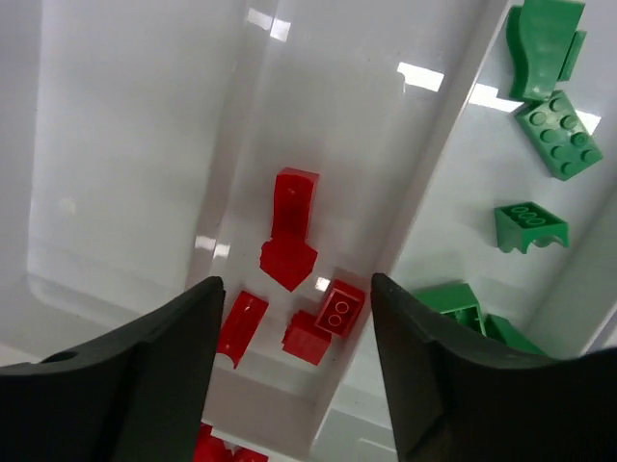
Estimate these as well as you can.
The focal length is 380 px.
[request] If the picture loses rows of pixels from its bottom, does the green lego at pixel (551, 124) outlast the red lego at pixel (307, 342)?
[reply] yes
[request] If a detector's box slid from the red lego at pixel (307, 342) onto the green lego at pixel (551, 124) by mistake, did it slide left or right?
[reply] right
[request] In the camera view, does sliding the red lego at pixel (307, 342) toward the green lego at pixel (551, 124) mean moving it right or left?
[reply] right
